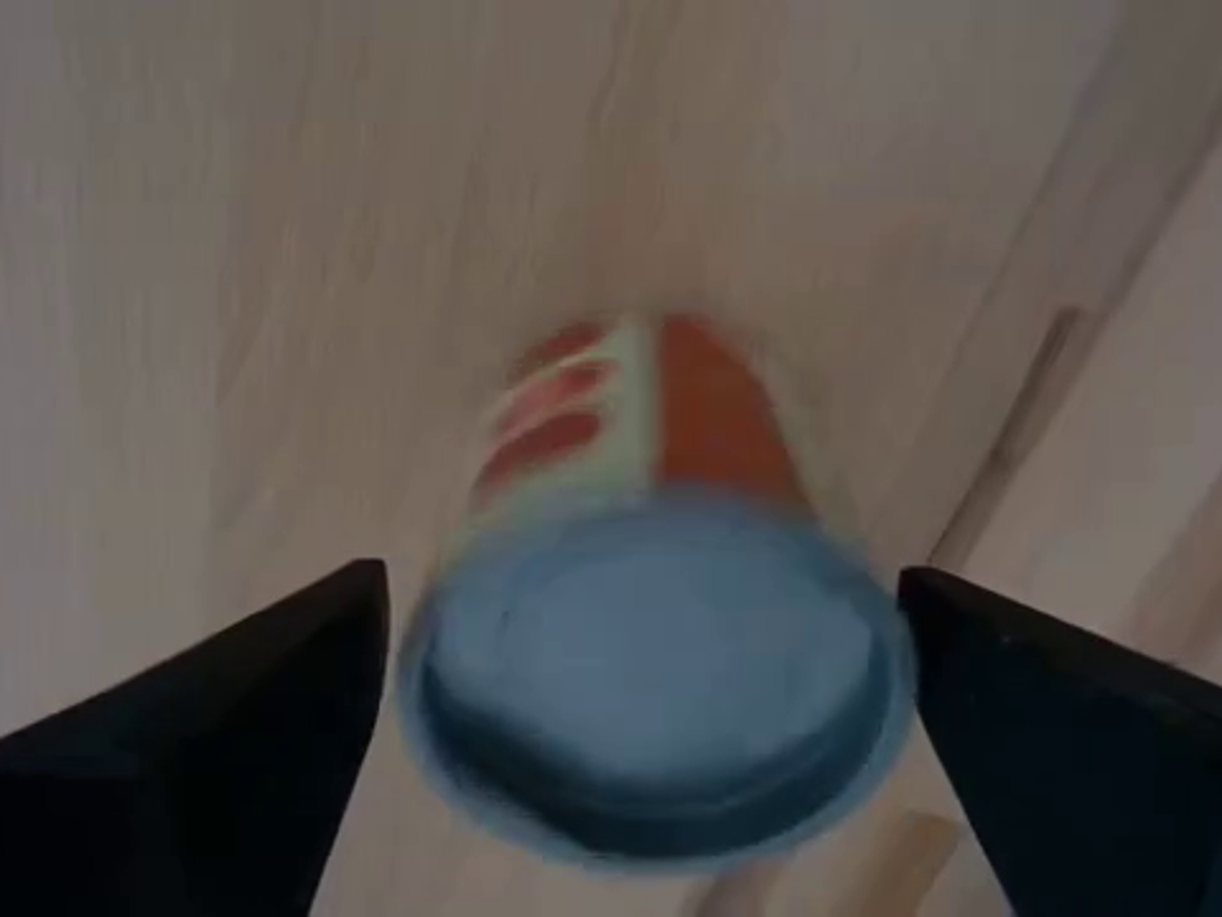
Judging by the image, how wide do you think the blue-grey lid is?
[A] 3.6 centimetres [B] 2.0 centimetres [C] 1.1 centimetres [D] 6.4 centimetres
D

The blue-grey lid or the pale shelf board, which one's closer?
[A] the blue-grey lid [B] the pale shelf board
A

